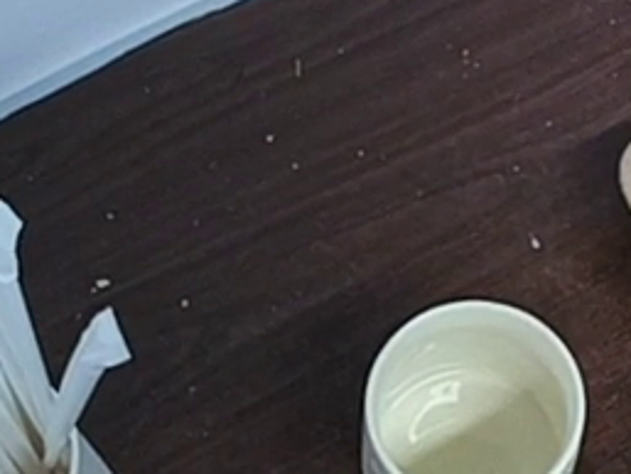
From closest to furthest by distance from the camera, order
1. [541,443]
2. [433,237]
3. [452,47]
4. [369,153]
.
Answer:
[541,443] → [433,237] → [369,153] → [452,47]

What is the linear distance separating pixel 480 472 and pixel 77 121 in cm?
35.7

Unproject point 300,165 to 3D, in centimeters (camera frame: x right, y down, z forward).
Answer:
(-0.9, -4.4, 50.6)

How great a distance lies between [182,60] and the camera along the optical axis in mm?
572

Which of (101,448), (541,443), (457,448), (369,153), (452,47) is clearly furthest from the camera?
(452,47)

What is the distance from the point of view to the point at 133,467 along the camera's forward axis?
16.30 inches

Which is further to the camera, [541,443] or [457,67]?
[457,67]

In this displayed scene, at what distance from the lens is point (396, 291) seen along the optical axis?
17.70 inches

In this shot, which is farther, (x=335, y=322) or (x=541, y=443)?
(x=335, y=322)

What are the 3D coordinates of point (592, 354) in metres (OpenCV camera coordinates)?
(0.145, 0.061, 0.412)

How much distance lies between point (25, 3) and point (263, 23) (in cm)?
17.3

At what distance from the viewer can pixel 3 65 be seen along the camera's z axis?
577 mm

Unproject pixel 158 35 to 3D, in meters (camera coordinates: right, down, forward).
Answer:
(-0.116, -0.149, 0.592)

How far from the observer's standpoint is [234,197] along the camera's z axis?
1.640 ft

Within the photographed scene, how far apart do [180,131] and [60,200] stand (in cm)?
9.1

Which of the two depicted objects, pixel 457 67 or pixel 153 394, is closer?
pixel 153 394

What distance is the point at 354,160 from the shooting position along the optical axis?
501mm

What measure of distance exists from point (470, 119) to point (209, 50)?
0.633 feet

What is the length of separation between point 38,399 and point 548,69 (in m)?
0.38

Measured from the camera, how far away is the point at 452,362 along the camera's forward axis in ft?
1.20

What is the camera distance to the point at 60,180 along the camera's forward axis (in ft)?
1.73

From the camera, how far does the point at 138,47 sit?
1.922ft

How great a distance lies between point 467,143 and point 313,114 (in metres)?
0.10
